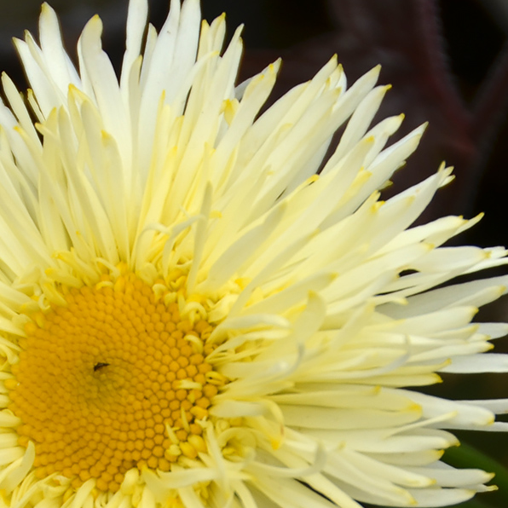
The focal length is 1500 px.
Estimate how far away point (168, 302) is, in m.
0.156
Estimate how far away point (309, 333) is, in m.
0.141
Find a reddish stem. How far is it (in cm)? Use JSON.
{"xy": [435, 43], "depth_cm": 17.4}
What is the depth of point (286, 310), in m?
0.145
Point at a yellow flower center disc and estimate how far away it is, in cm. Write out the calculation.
Position in the image: (112, 383)
Edge pixels: (37, 473), (175, 299)
Size in pixels = √((175 - 37)² + (473 - 299)²) = 222 px
Physical size ≈ 2.3 cm
Distance from the camera = focal length · physical size / size in pixels = 1500 · 2.3 / 222 = 15.5 cm
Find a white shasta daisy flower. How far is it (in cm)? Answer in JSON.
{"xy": [133, 384], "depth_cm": 15.6}
